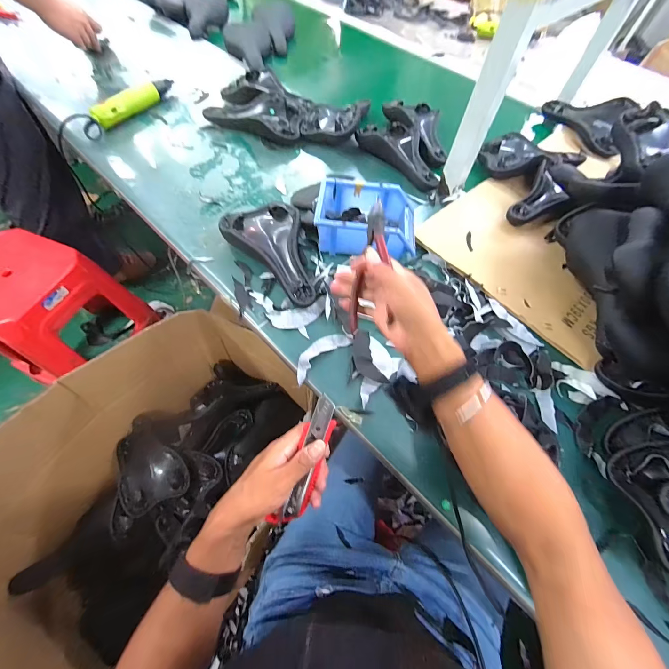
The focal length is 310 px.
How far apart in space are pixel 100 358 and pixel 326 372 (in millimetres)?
529

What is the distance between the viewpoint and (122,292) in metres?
1.006

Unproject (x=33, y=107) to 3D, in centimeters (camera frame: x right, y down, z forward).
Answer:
(-82.2, -62.0, 85.7)

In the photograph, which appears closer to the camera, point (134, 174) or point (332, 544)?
point (332, 544)

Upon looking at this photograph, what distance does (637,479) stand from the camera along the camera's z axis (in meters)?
0.369

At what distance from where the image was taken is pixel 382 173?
28.15 inches

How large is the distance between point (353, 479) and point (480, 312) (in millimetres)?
365

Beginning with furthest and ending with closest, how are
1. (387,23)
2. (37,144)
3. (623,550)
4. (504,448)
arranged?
1. (387,23)
2. (37,144)
3. (623,550)
4. (504,448)

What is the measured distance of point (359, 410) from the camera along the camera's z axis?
436mm

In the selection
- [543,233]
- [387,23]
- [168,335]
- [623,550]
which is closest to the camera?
[623,550]

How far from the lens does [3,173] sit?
2.955ft

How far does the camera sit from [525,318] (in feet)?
1.732

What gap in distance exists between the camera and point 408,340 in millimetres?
322

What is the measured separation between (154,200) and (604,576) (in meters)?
0.827

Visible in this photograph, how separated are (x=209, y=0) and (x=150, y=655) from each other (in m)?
1.615

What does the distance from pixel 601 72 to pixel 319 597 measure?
1855 mm

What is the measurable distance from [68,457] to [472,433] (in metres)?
0.863

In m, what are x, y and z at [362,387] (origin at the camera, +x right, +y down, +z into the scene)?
(0.042, 0.078, 0.459)

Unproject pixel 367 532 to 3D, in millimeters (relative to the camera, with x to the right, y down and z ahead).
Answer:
(54, 329, 522)

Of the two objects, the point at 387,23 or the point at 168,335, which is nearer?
the point at 168,335

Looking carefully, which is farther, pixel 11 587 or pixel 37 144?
pixel 37 144

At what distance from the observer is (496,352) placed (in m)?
0.475

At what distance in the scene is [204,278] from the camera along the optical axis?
550 mm
